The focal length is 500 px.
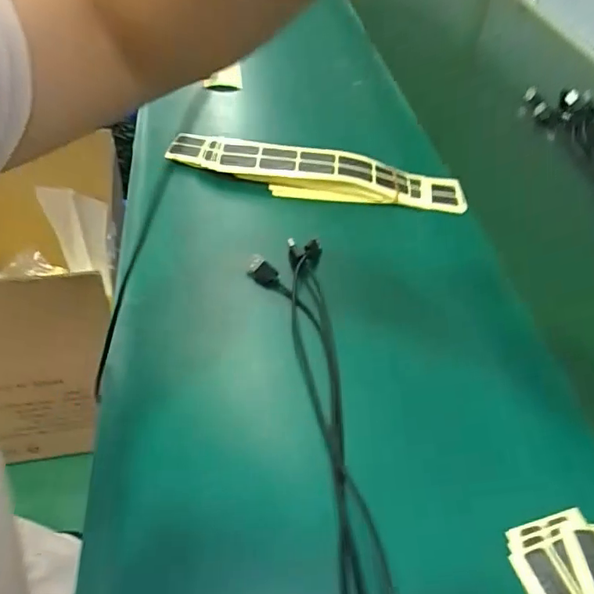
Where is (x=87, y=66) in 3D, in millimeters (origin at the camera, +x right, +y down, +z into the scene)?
(-102, -112, 245)

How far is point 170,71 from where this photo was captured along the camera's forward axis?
0.233m

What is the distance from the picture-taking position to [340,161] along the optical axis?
1.718ft

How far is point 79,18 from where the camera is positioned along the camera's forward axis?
22.1 centimetres

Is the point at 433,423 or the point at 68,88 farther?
the point at 433,423

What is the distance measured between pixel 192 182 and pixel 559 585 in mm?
448

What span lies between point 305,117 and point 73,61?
0.565m

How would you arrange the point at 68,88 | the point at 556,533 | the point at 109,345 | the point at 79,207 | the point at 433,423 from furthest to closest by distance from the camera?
the point at 79,207 > the point at 433,423 > the point at 109,345 > the point at 556,533 > the point at 68,88

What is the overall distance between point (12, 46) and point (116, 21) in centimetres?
4.3

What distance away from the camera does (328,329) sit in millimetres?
400

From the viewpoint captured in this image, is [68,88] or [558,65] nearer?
[68,88]

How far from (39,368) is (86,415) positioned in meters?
0.161

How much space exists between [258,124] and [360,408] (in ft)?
1.781

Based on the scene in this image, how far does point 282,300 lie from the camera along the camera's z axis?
0.421m

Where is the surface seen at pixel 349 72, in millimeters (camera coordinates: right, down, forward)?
(71, -305, 683)

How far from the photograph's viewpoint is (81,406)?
902 millimetres

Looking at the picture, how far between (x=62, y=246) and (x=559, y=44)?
3.876ft

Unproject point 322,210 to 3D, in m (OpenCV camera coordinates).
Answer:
(0.026, -0.086, 0.500)

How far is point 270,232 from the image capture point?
18.65 inches

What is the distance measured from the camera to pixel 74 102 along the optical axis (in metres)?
0.272

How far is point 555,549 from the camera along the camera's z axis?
29.9 cm

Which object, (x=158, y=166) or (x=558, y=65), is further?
(x=558, y=65)

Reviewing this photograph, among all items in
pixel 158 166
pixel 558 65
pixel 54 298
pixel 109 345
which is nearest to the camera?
pixel 109 345
